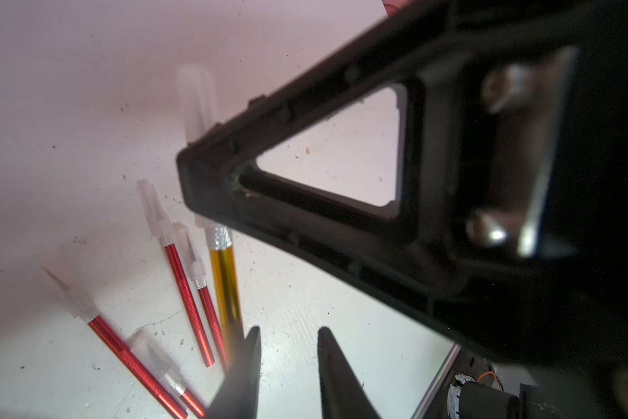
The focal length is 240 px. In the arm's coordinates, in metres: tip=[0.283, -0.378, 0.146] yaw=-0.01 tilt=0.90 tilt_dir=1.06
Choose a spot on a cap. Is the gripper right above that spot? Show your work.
Cap: pixel (73, 297)
Spot straight below the gripper: (209, 311)
Offset right in the image ≈ -0.087 m
Offset up in the image ≈ 0.012 m
Image right, in the arm's axes = (cos(yaw), sin(yaw)) = (cos(-0.01), sin(-0.01)) = (1.000, -0.010)
Image up, in the arm's axes = (-sin(yaw), cos(yaw)) = (0.010, 1.000)
Move = offset right × image right + offset up × image up = -0.087 × (1.000, -0.010) + 0.012 × (0.010, 1.000) = (-0.087, 0.013) m
Target = tip + move = (0.283, -0.378) + (-0.087, 0.013) = (0.196, -0.365) m
Length of the move = √((-0.087)² + 0.013²) = 0.088 m
Lined up (within 0.02 m)? 0.088 ≥ 0.02, so no
